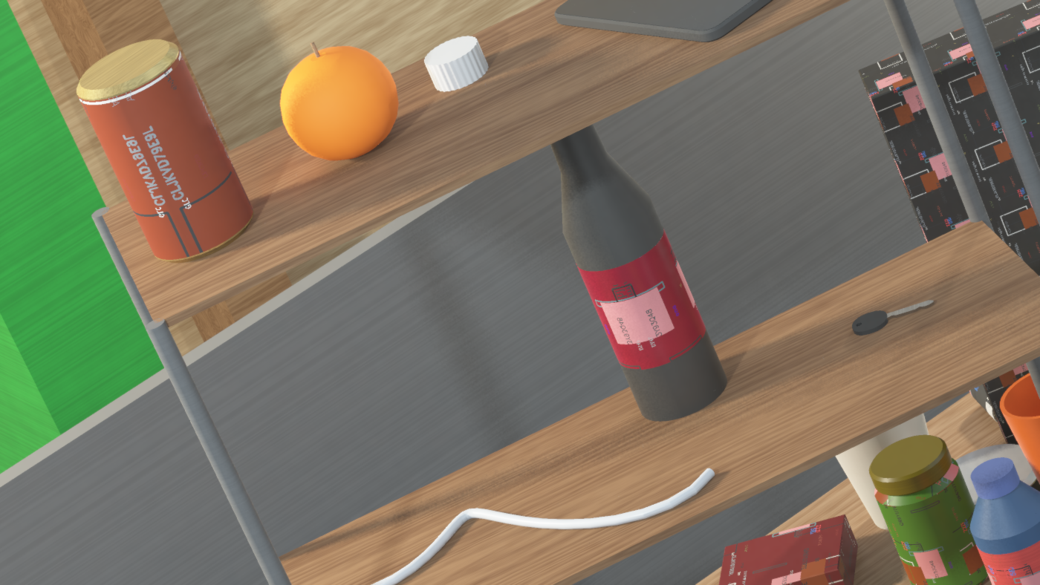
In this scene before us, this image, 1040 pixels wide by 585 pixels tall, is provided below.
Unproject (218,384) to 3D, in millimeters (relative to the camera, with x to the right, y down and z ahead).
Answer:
(-225, 68, 3427)

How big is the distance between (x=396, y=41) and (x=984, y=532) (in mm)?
2826

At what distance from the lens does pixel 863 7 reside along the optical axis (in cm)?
365.9

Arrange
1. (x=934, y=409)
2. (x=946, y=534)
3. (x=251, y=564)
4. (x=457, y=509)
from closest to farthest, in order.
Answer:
(x=457, y=509) → (x=946, y=534) → (x=251, y=564) → (x=934, y=409)

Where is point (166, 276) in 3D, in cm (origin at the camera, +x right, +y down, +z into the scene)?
(-21.2, -1.0, 274.9)

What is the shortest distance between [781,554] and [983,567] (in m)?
0.163

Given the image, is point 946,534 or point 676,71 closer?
point 676,71

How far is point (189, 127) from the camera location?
272.3cm

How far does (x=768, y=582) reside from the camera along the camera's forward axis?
3.231m

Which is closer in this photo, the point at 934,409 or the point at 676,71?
the point at 676,71

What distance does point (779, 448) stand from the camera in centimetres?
285.5

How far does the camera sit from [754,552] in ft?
10.749

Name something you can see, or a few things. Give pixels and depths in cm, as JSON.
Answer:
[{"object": "bottle", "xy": [635, 282], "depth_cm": 290.0}, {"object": "key", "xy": [882, 318], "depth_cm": 294.8}]

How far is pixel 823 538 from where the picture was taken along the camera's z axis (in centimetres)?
325.6

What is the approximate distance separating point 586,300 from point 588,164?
2.308ft

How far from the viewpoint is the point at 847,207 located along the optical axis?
12.101ft

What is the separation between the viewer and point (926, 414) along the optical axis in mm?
3768

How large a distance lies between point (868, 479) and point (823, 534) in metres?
0.050
